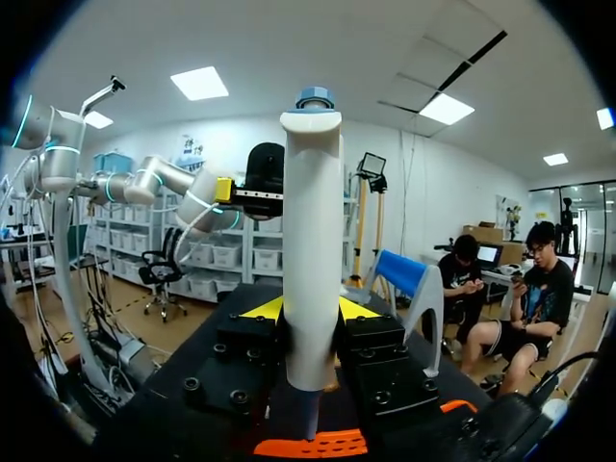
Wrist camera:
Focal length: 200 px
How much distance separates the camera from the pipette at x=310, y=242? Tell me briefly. The pipette at x=310, y=242 is at a depth of 0.08 meters.
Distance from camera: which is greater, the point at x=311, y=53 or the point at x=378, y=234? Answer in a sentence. Out of the point at x=311, y=53 and the point at x=378, y=234, the one further from the camera is the point at x=378, y=234.
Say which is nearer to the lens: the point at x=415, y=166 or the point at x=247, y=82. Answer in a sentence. Weighing the point at x=415, y=166 against the point at x=247, y=82 for camera distance, the nearer is the point at x=247, y=82.
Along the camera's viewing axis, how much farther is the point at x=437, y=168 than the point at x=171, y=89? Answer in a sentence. How much farther the point at x=437, y=168 is than the point at x=171, y=89 from the camera: 1.11 meters.
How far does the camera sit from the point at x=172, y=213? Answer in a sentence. The point at x=172, y=213 has a depth from the camera of 2.04 meters.
